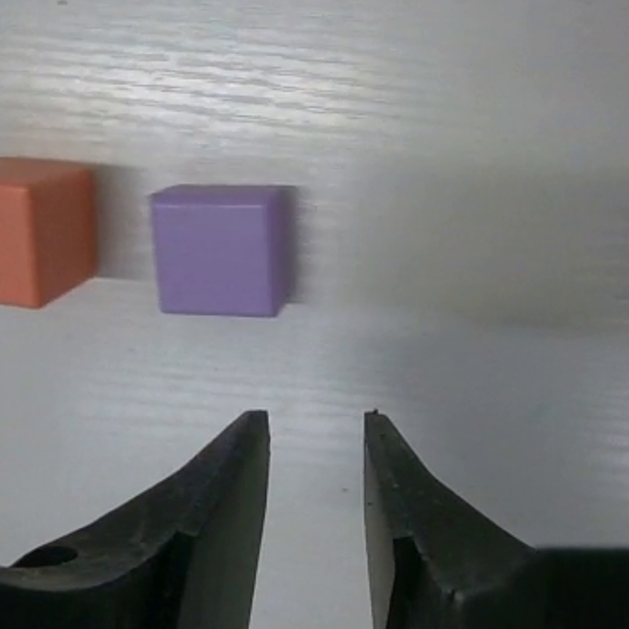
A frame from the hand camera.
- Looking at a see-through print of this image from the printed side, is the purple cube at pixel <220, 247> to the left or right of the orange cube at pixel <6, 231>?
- right
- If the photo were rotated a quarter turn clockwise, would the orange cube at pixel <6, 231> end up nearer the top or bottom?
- top
